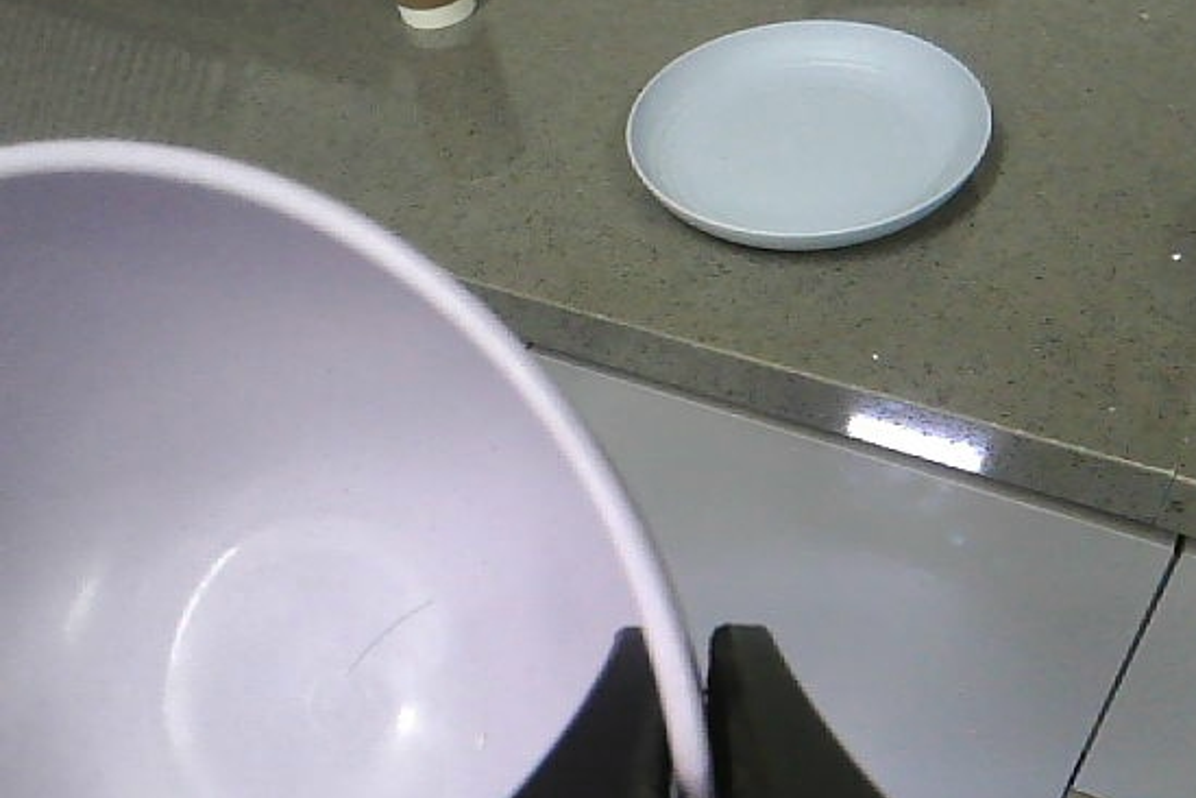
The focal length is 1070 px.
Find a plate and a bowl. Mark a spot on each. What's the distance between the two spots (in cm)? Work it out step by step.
Plate: at (800, 134), depth ≈ 68.9 cm
Bowl: at (327, 563), depth ≈ 16.1 cm
Difference in the image plane ≈ 24.6 cm
Depth difference = 68.9 - 16.1 = 52.8 cm
Distance = sqrt(difference in the image plane^2 + depth difference^2) = sqrt(24.6^2 + 52.8^2) = 58.2 cm
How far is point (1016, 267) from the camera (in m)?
0.602
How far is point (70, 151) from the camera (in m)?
0.113
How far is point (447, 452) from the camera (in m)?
0.148
